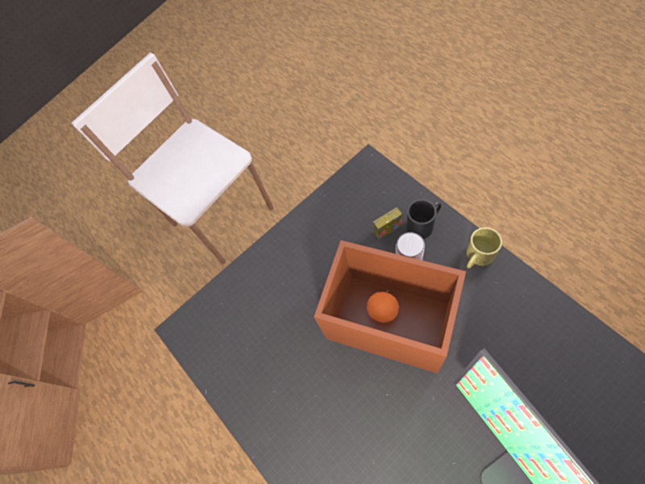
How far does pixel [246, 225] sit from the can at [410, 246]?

1.37 m or so.

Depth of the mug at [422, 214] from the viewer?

Close to 1.33 m.

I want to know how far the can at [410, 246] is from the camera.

1.19 m, roughly.

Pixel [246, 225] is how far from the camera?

Around 2.39 m.

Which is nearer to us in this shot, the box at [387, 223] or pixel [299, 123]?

The box at [387, 223] is nearer.

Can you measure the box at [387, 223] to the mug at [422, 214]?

It comes to 0.13 m.

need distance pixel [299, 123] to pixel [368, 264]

I'd say 1.68 m.

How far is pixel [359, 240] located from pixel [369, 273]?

approx 0.16 m

